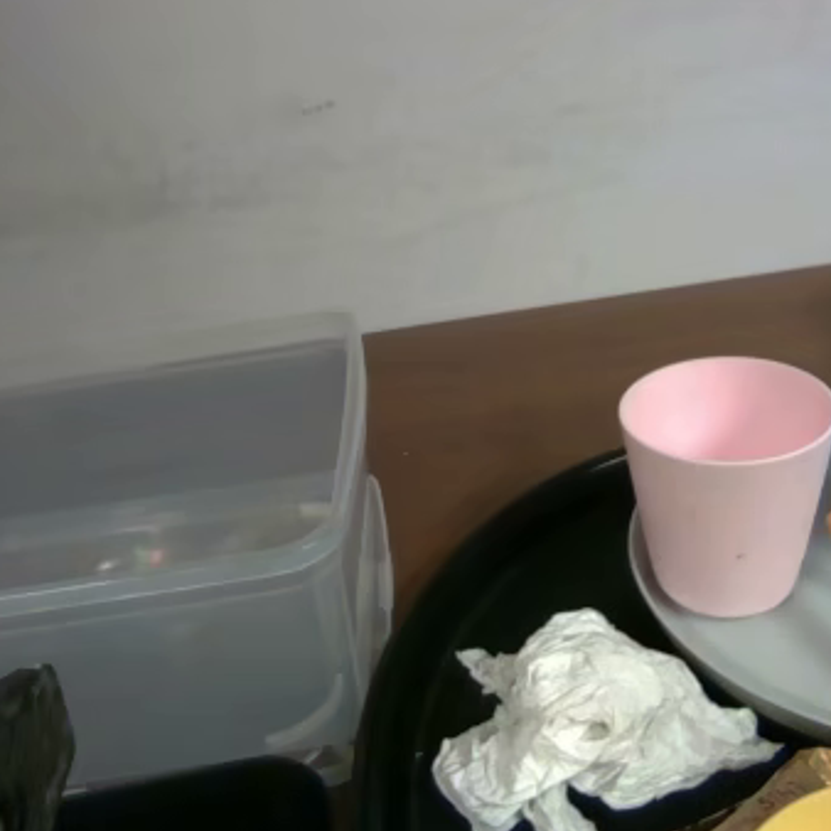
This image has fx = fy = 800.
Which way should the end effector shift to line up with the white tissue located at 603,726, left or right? right
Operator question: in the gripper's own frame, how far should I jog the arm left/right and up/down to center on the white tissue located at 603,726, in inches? right: 1.7, down: 4.6
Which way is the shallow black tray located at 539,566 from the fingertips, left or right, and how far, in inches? right: 1.4
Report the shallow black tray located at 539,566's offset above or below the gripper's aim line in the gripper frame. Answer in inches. down: 5.7
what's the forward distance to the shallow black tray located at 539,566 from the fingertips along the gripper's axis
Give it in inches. 8.8
